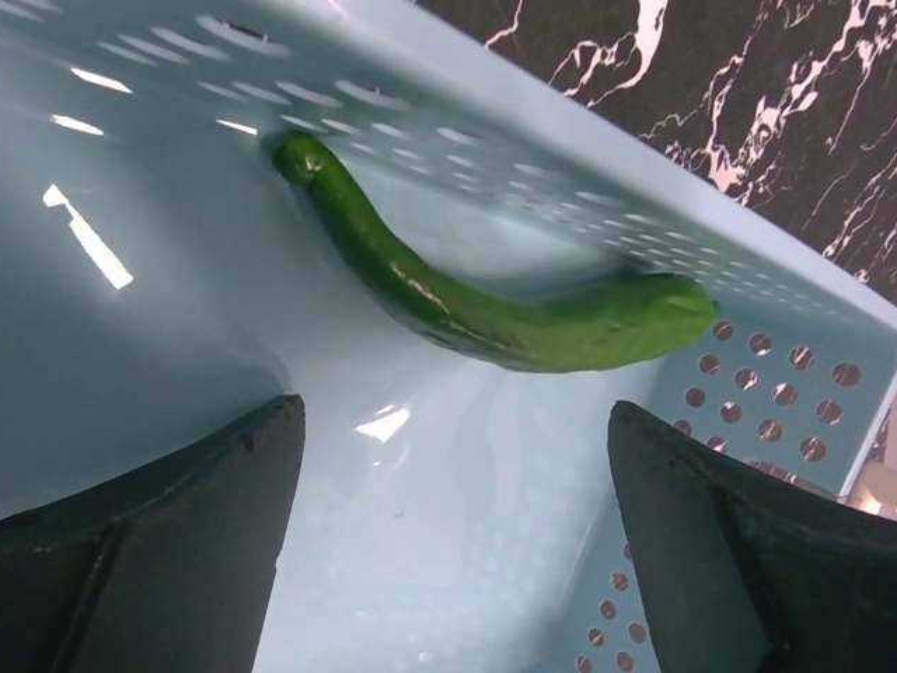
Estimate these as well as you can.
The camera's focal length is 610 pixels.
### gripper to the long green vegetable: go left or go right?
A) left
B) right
B)

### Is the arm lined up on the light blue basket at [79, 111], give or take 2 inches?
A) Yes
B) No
B)

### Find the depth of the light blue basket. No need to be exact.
4 inches

